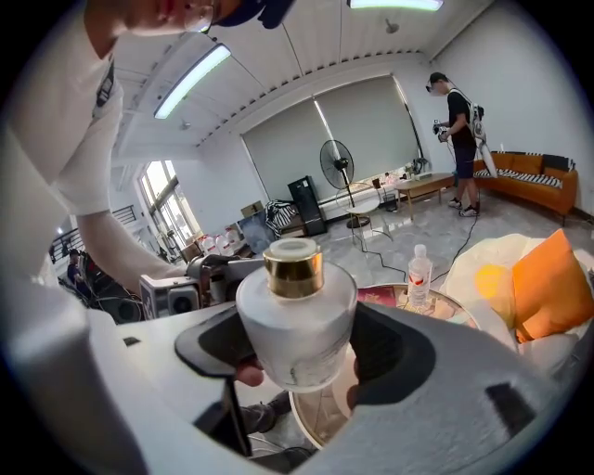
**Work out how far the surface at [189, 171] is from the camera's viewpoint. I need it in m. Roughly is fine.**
3.1 metres

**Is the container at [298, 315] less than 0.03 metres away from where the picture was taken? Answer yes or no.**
No

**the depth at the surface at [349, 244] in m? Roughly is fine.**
1.9 metres

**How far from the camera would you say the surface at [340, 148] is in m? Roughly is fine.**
2.3 metres

